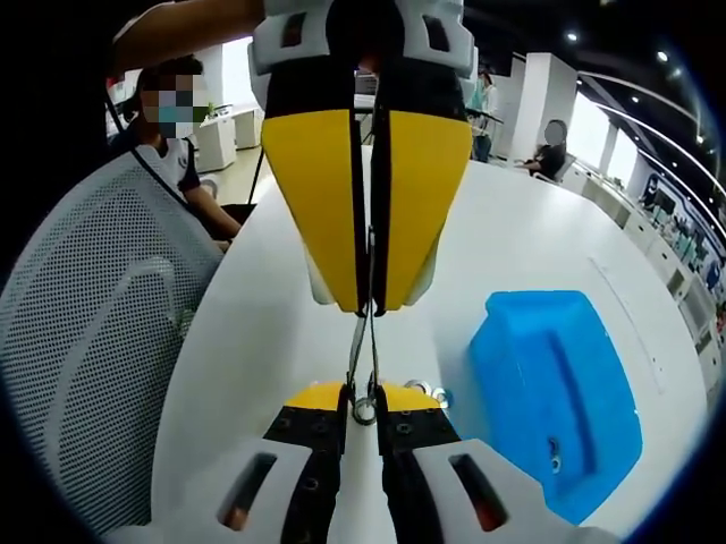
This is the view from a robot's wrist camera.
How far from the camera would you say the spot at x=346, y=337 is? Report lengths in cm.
roughly 17.3 cm

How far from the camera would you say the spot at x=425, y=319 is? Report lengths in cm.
roughly 19.1 cm

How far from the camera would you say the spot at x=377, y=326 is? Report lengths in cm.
roughly 18.3 cm

